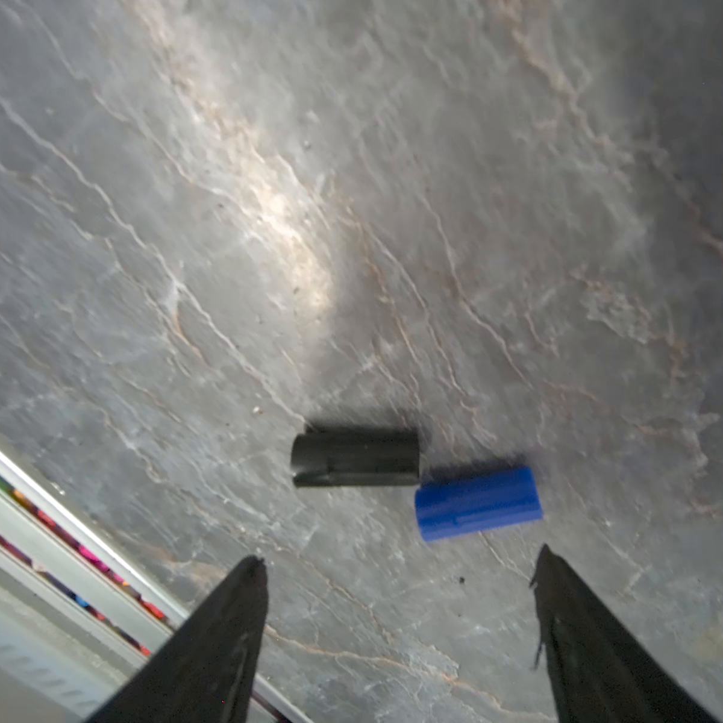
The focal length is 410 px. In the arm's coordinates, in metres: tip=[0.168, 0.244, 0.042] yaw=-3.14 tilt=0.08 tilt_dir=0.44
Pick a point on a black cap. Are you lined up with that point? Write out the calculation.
Black cap: pixel (356, 456)
Spot straight below the gripper: (402, 497)
Error right in the image ≈ -0.012 m
Error up in the image ≈ 0.012 m
Image right, in the arm's axes = (cos(yaw), sin(yaw)) = (cos(-3.14), sin(-3.14)) = (-1.000, -0.002)
Image up, in the arm's axes = (-sin(yaw), cos(yaw)) = (0.002, -1.000)
Move = error right × image right + error up × image up = -0.012 × (-1.000, -0.002) + 0.012 × (0.002, -1.000) = (0.012, -0.012) m
New position = tip + move = (0.168, 0.244) + (0.012, -0.012) = (0.180, 0.232) m
Length of the move = √(0.012² + (-0.012)²) = 0.017 m
Lined up (within 0.02 m)? 0.017 < 0.02, so yes
